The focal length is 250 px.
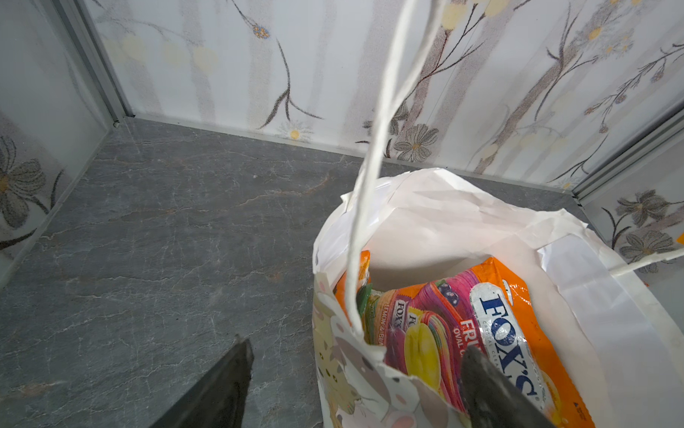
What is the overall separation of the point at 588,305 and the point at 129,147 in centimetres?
61.9

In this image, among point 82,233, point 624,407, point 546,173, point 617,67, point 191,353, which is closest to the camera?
point 624,407

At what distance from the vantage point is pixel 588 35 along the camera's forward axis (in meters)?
0.44

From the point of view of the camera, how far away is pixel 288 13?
395 millimetres

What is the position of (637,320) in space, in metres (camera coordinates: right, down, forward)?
(0.210, 0.071, 0.166)

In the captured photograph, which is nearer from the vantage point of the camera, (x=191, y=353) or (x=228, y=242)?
(x=191, y=353)

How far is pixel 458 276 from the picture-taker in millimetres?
237

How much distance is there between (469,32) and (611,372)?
483 mm

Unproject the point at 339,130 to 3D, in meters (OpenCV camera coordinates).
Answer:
(-0.003, -0.174, 0.558)

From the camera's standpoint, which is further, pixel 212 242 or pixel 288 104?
pixel 288 104

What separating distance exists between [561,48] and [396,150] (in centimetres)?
35.7

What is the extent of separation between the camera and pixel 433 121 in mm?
555

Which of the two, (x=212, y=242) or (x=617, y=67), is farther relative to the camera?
(x=617, y=67)

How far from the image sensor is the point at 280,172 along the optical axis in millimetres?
479

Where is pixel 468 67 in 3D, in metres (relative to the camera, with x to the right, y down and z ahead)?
(0.247, -0.267, 0.473)

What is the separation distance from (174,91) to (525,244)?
58.3cm

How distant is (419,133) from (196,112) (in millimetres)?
470

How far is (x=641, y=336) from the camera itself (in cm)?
16.3

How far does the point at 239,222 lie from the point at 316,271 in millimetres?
320

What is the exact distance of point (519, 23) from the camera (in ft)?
1.38

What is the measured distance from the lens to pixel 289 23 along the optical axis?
0.41 m

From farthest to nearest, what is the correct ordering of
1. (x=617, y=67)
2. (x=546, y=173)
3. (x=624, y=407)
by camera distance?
(x=546, y=173) → (x=617, y=67) → (x=624, y=407)

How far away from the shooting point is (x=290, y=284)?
0.37m
